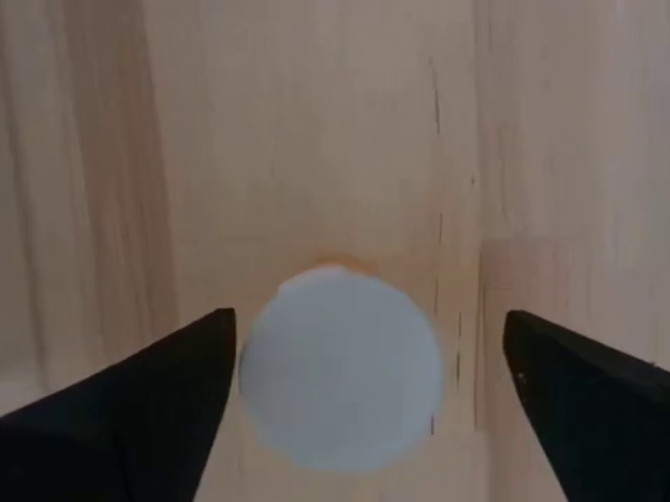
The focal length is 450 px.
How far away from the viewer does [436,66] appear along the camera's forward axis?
155 mm

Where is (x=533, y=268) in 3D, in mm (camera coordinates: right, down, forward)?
(72, 6, 162)

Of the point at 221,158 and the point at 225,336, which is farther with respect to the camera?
the point at 221,158

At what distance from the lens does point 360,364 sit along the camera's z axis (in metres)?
0.094

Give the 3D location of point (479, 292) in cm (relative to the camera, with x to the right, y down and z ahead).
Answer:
(5.2, 1.5, 16.3)

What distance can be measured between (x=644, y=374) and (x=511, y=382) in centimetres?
9.9

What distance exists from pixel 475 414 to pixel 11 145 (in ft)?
0.622

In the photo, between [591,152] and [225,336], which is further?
[591,152]

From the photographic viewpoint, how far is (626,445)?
0.228 ft

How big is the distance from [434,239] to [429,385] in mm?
75

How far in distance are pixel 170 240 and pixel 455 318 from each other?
0.105m

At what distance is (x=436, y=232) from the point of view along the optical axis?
0.160 meters

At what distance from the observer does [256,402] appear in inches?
3.73

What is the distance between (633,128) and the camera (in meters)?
0.159

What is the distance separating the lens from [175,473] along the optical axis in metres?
0.074

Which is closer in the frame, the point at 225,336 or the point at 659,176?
the point at 225,336

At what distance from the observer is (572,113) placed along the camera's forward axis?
0.518 feet

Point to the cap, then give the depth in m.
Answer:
[339, 370], 0.094 m
